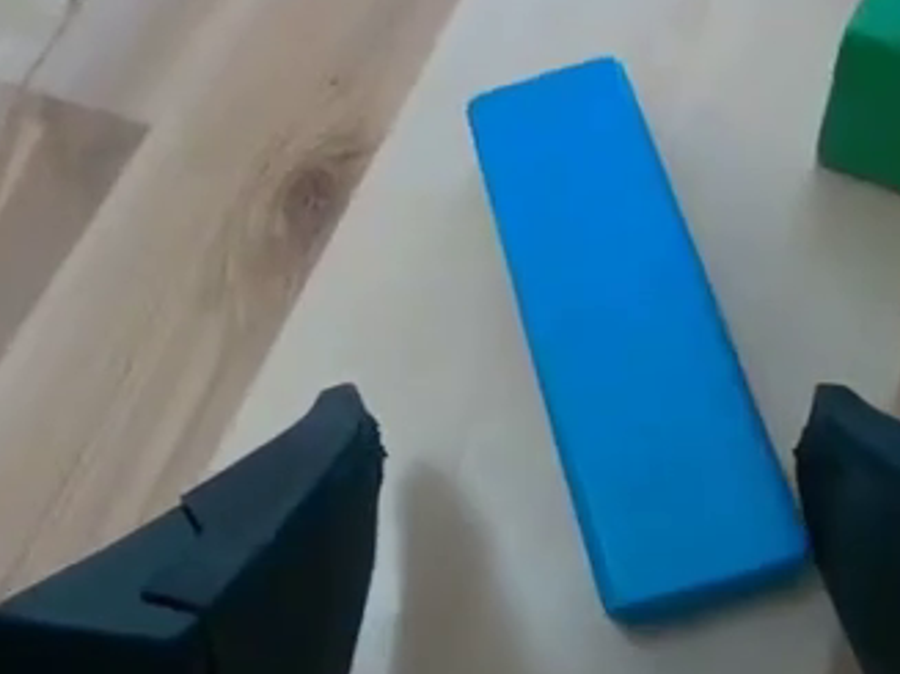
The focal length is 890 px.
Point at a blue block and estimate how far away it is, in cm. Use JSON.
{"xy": [694, 535], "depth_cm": 10.1}
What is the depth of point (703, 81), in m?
0.147
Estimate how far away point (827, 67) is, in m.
0.145
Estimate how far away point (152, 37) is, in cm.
17.1
